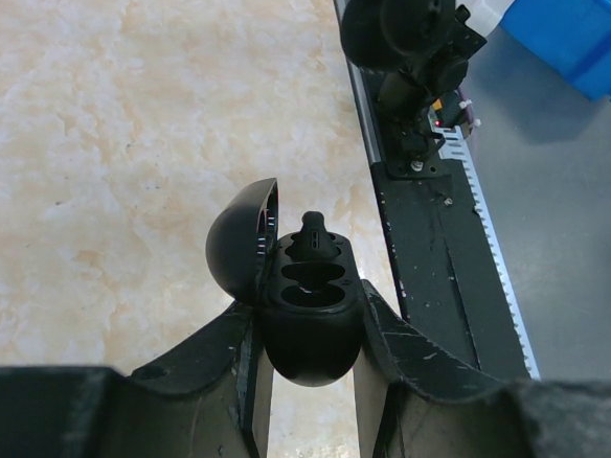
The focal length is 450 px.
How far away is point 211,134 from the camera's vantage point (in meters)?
0.46

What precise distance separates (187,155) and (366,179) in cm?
18.8

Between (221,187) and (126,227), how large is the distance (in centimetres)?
9.5

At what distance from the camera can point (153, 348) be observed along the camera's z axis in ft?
1.19

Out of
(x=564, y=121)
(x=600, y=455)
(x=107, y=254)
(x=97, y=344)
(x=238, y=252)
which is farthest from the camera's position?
(x=564, y=121)

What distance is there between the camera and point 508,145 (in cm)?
56.3

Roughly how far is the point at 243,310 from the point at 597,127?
688mm

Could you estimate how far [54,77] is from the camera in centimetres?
44.5

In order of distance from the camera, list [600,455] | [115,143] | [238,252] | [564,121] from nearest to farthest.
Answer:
[600,455] → [238,252] → [115,143] → [564,121]

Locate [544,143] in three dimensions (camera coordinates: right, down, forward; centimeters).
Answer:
(31.1, -11.1, 58.1)

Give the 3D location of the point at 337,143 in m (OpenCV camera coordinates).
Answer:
(0.035, -0.094, 0.501)

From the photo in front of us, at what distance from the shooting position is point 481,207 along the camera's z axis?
50.9 cm

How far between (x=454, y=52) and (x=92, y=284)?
14.76 inches

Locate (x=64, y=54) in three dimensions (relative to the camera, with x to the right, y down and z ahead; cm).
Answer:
(-24.5, -17.7, 46.0)

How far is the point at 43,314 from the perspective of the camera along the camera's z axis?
35.4 centimetres

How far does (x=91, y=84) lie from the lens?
17.82 inches

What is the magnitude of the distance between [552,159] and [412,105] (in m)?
0.22

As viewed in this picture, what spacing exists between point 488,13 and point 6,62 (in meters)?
0.45

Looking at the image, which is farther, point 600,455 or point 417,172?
point 417,172

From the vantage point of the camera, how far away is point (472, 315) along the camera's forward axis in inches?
17.50

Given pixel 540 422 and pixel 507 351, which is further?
pixel 507 351

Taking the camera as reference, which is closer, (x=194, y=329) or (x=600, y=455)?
(x=600, y=455)

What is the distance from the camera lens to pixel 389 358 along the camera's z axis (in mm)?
82
